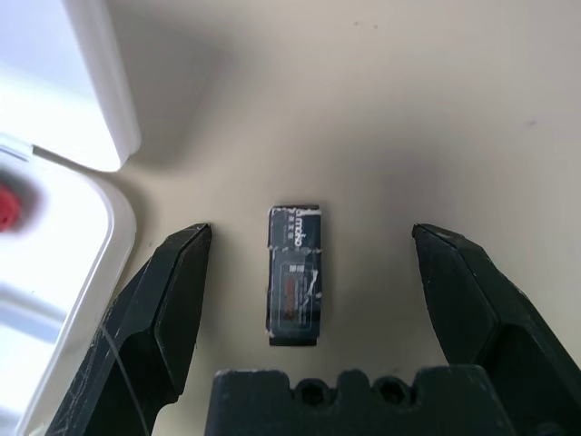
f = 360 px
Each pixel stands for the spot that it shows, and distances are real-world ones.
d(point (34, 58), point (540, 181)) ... 6.1 in.
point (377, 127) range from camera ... 4.9 in.
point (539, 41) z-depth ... 5.0 in.
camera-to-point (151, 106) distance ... 4.7 in.
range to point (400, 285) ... 4.8 in.
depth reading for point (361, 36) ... 4.9 in.
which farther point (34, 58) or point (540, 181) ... Point (540, 181).
